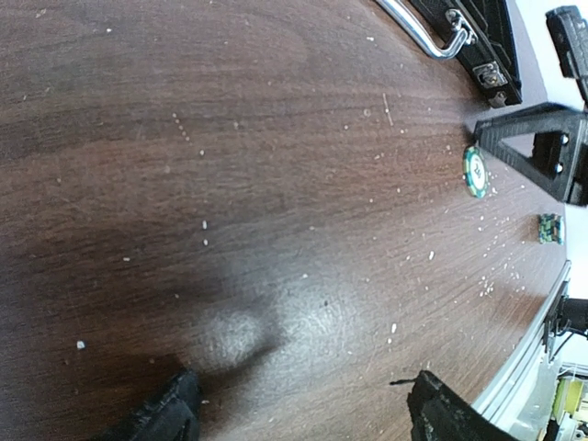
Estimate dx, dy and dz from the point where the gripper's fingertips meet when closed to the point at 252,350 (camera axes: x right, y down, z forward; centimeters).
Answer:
(-2.0, -0.8, 1.6)

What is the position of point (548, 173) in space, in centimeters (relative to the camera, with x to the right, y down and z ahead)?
(18.0, -4.1, 17.5)

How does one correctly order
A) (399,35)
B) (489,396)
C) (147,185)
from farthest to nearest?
1. (489,396)
2. (399,35)
3. (147,185)

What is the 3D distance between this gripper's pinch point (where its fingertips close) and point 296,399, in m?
0.033

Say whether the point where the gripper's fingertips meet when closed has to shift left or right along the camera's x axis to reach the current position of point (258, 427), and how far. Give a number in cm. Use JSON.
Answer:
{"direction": "left", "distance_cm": 1.9}

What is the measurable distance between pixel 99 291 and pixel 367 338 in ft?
0.387

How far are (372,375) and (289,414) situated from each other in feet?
0.165

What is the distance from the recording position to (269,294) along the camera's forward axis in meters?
0.114

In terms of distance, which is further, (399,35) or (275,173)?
(399,35)

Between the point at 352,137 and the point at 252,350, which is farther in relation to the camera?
the point at 352,137

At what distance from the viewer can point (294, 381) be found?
11.9 cm

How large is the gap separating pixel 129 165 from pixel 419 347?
175mm

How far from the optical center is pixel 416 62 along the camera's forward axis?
175mm

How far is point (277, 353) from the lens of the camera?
115 mm

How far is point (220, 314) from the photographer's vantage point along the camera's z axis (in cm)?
10.3

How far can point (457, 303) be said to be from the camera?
0.637ft

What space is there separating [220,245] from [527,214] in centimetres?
35.7

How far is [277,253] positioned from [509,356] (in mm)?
319

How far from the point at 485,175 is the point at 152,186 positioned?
24.5 cm

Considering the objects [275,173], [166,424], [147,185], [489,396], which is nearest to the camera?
[166,424]

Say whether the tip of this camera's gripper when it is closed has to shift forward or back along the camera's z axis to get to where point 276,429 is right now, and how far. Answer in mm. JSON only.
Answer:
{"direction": "forward", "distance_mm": 20}

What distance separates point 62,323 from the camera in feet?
0.238

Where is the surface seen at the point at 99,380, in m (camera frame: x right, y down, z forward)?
(-0.066, 0.049, 0.077)

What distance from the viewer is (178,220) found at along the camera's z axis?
9.6 cm

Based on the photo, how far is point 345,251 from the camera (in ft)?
0.442

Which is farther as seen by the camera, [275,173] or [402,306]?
[402,306]

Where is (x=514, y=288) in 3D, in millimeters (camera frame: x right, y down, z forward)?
(226, 63, 271)
